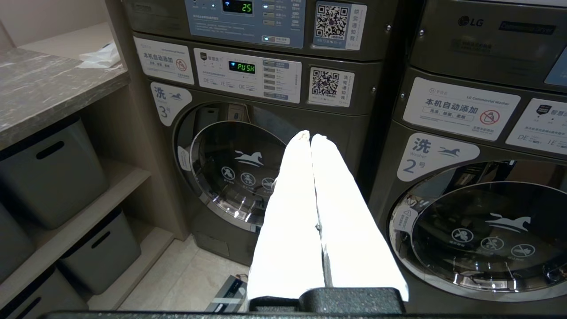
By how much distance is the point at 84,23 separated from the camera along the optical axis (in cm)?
121.5

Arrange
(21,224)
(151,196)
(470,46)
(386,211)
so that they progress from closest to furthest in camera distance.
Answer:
(470,46)
(386,211)
(21,224)
(151,196)

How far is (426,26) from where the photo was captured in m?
0.54

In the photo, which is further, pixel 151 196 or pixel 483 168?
pixel 151 196

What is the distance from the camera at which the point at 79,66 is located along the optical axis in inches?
35.19

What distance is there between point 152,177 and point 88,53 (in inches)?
19.19

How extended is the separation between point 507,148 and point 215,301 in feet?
3.56

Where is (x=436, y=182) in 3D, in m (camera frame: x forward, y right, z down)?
(0.725, 0.381, 0.047)

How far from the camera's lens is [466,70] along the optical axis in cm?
54.5

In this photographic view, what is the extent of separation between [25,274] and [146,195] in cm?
49.8

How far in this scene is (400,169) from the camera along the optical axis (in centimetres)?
73.5

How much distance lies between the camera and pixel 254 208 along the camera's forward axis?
1.05 meters

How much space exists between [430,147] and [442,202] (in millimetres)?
184

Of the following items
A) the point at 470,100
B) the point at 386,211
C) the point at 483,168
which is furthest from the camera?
the point at 386,211

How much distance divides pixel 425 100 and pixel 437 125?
0.07 meters

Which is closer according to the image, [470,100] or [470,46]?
[470,46]

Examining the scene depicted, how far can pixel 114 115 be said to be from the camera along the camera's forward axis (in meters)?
1.01

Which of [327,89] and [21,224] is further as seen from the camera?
[21,224]

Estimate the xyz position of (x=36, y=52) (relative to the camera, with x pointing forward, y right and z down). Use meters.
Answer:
(0.981, -0.843, -0.376)

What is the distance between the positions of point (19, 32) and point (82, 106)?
586mm

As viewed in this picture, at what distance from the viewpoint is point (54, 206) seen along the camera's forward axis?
2.947 ft

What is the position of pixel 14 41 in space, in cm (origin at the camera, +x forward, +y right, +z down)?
(102.9, -95.9, -43.3)

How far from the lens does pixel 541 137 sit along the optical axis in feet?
1.86
